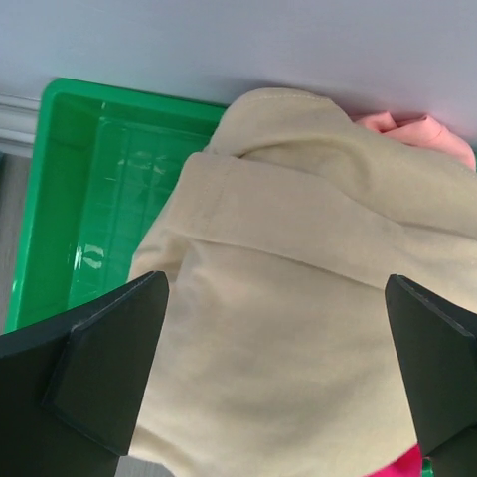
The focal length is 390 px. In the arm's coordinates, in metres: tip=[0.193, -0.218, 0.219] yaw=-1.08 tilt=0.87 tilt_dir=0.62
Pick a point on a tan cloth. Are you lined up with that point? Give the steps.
Tan cloth: pixel (284, 229)
Spot straight below the gripper: (289, 273)
Gap right in the image ≈ -0.003 m
Gap up in the image ≈ 0.023 m
Image right, in the arm's axes = (cos(yaw), sin(yaw)) = (cos(-1.08), sin(-1.08)) = (0.471, -0.882)
Image up, in the arm's axes = (-sin(yaw), cos(yaw)) = (0.882, 0.471)
Move = gap right × image right + gap up × image up = -0.003 × (0.471, -0.882) + 0.023 × (0.882, 0.471) = (0.019, 0.013) m
New position = tip + move = (0.193, -0.218) + (0.019, 0.013) = (0.212, -0.205) m
Length of the move = √(0.019² + 0.013²) = 0.023 m
Lined up (within 0.02 m)? 0.023 ≥ 0.02, so no
